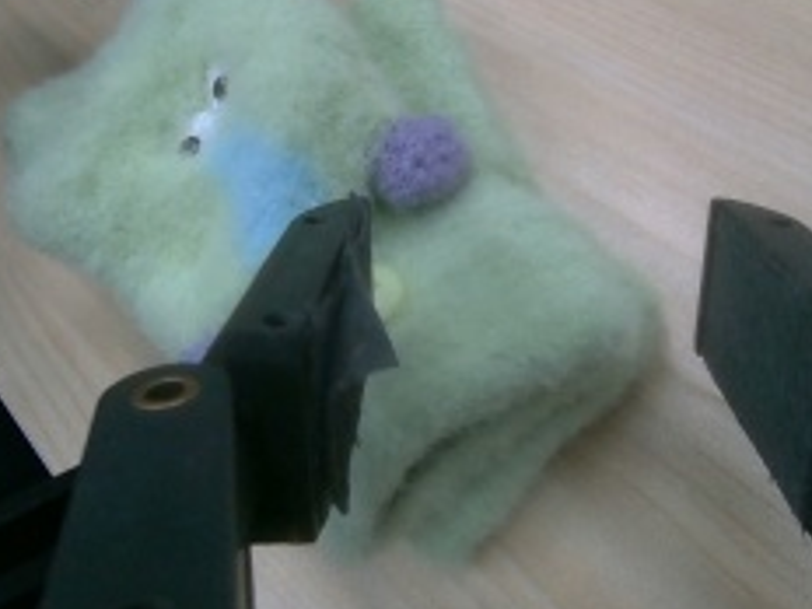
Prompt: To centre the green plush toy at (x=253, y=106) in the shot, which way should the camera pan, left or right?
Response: left

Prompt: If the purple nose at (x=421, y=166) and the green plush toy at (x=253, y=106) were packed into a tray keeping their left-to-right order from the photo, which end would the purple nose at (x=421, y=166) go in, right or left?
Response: right

